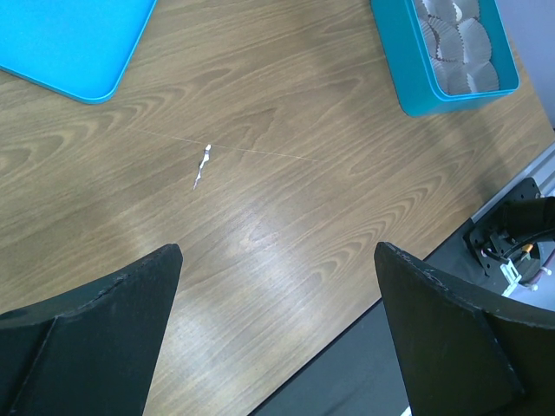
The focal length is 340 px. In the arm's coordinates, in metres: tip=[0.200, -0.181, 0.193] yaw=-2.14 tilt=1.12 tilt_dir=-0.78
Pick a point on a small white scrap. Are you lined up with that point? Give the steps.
Small white scrap: pixel (206, 151)
Spot straight below the gripper: (197, 264)
Offset right in the image ≈ 0.004 m
Offset up in the image ≈ 0.113 m
Image right, in the arm's axes = (cos(yaw), sin(yaw)) = (cos(-2.14), sin(-2.14)) = (-0.539, -0.842)
Image up, in the arm's axes = (-sin(yaw), cos(yaw)) = (0.842, -0.539)
Move = offset right · image right + offset up · image up = 0.004 · (-0.539, -0.842) + 0.113 · (0.842, -0.539) = (0.093, -0.064) m
Goal = tip + move = (0.200, -0.181) + (0.093, -0.064) = (0.293, -0.245) m
Distance to move = √(0.093² + (-0.064)²) = 0.113 m
Lined up (within 0.02 m)? 0.113 ≥ 0.02, so no
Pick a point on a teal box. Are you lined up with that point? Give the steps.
Teal box: pixel (421, 95)
Spot straight below the gripper: (197, 264)
Offset right in the image ≈ 0.267 m
Offset up in the image ≈ 0.216 m
Image right, in the arm's axes = (cos(yaw), sin(yaw)) = (cos(-2.14), sin(-2.14)) = (-0.539, -0.842)
Image up, in the arm's axes = (-sin(yaw), cos(yaw)) = (0.842, -0.539)
Move = offset right · image right + offset up · image up = 0.267 · (-0.539, -0.842) + 0.216 · (0.842, -0.539) = (0.038, -0.341) m
Goal = tip + move = (0.200, -0.181) + (0.038, -0.341) = (0.238, -0.522) m
Distance to move = √(0.038² + (-0.341)²) = 0.343 m
Lined up (within 0.02 m)? 0.343 ≥ 0.02, so no
